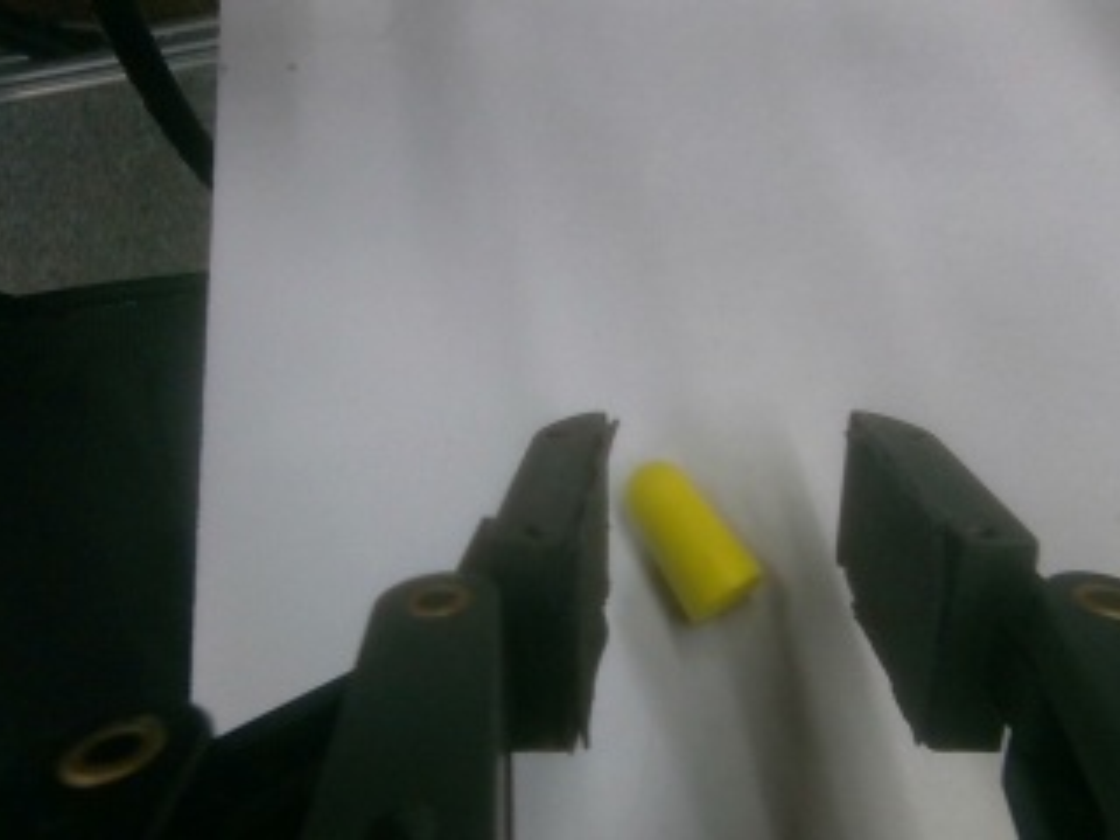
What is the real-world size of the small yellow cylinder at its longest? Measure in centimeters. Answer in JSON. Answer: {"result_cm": 2.6}
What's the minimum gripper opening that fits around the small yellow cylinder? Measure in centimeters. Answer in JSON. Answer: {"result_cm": 1.1}
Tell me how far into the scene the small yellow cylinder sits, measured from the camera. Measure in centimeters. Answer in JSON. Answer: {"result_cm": 11.4}
